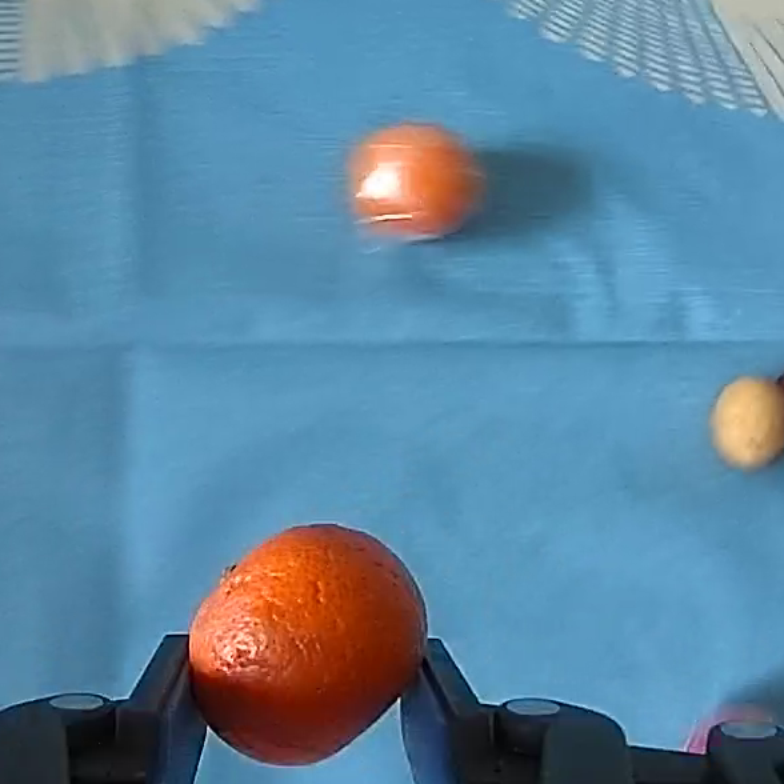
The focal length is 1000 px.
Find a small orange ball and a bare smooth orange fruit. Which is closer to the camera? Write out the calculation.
Small orange ball: at (415, 178), depth ~ 30.1 cm
Bare smooth orange fruit: at (311, 635), depth ~ 12.5 cm
Comparison: 12.5 < 30.1
Closer: bare smooth orange fruit
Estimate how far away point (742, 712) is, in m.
0.262
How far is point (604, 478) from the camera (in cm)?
29.1
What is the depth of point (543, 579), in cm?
27.4
